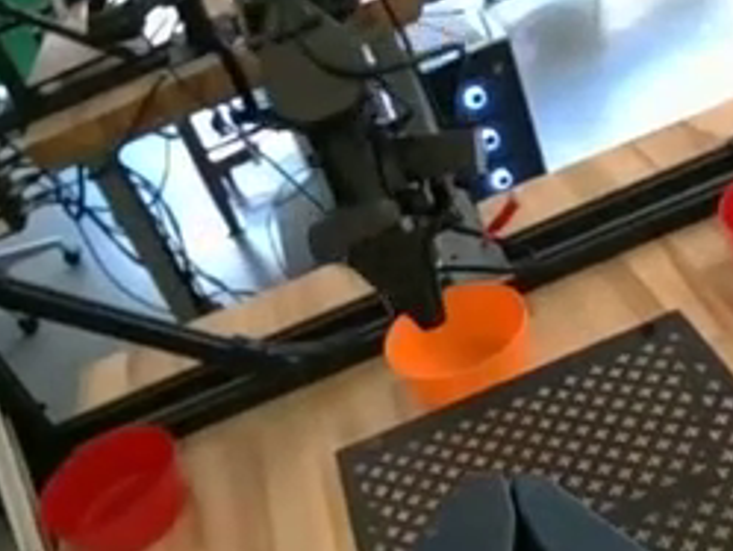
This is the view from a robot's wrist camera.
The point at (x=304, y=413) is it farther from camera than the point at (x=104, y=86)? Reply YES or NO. NO
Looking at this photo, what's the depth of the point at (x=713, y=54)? 3.09 metres
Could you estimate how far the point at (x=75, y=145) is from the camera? 1.82 metres
